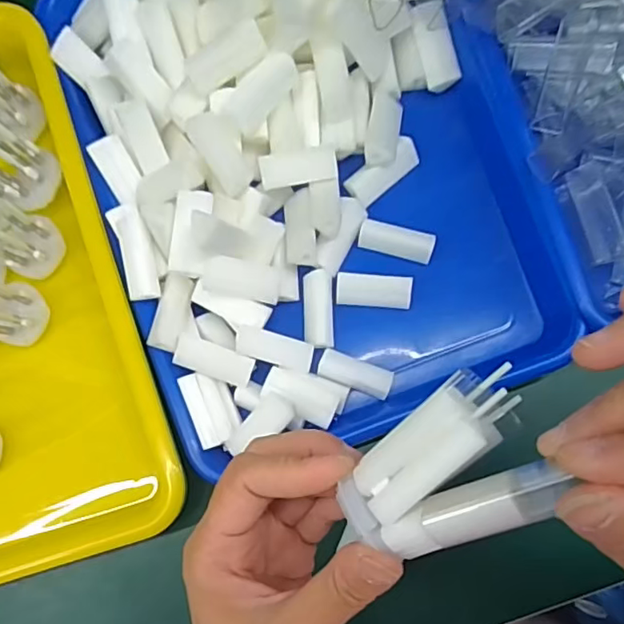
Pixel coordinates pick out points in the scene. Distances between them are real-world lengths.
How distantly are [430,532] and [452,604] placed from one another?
182 millimetres

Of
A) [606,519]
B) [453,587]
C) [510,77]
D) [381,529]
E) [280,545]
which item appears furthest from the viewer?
[510,77]

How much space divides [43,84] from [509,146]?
0.281 meters

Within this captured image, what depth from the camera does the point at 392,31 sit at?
39.2 cm

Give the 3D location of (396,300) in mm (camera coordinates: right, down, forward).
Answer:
(52, -2, 359)

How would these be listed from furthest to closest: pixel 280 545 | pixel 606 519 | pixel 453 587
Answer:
1. pixel 453 587
2. pixel 280 545
3. pixel 606 519

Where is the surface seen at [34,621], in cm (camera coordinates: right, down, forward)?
(-18.4, 20.4, 34.1)

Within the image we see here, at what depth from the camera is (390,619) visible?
1.063 feet

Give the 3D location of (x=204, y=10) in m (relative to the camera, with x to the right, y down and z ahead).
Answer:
(-0.061, -0.164, 0.376)

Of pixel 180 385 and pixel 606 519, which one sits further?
pixel 180 385

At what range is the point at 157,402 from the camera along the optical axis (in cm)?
33.5

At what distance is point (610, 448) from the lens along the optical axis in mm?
150

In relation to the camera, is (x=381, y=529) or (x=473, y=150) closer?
(x=381, y=529)

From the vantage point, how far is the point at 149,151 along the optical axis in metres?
0.374

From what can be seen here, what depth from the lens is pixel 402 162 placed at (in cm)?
37.8

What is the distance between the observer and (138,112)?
0.370 m

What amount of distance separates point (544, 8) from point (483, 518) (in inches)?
11.47

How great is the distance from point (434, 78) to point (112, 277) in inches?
8.99

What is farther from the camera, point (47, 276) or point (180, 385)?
point (47, 276)

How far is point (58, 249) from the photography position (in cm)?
37.8

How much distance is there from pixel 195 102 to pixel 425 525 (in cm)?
29.0

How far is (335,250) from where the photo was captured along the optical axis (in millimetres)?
363

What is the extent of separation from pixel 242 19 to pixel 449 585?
0.343m
